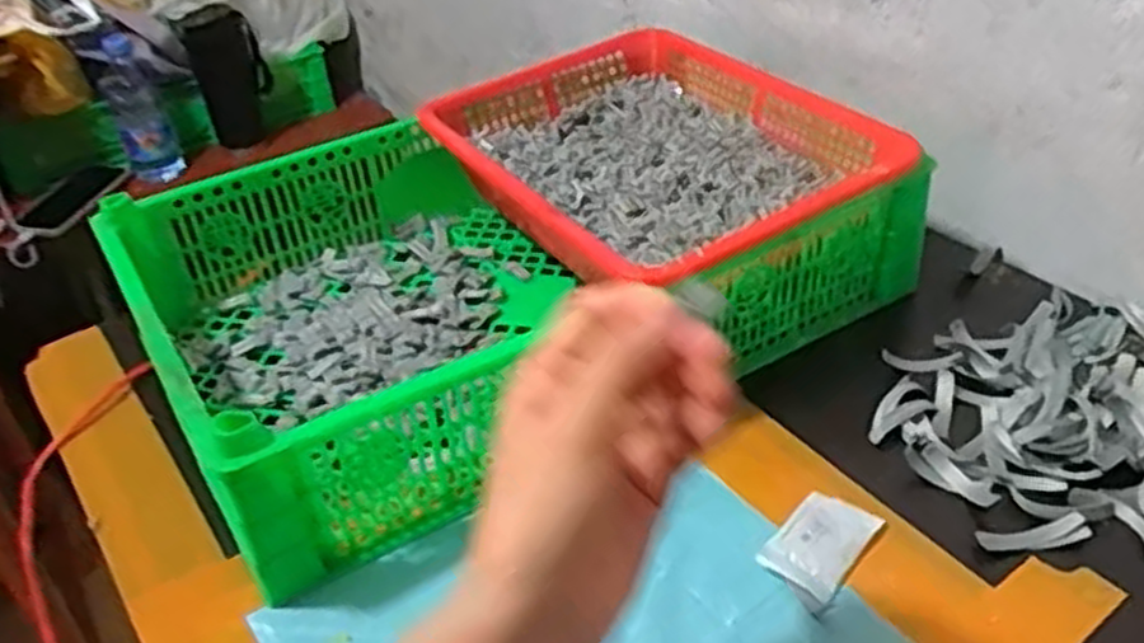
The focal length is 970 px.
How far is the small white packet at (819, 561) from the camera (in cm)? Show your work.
Opposite edges: (873, 514), (808, 610)
True size ≈ 5.9 cm
Size in the image = √((873 - 808)² + (610 - 514)²) = 116 px
Depth = focal length × true size / size in the image = 970 × 5.9 / 116 = 49.3 cm
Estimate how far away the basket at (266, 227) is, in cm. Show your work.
Opposite edges: (274, 158), (451, 520)
True size ≈ 25.0 cm
Size in the image = √((451 - 274)² + (520 - 158)²) = 403 px
Depth = focal length × true size / size in the image = 970 × 25.0 / 403 = 60.2 cm
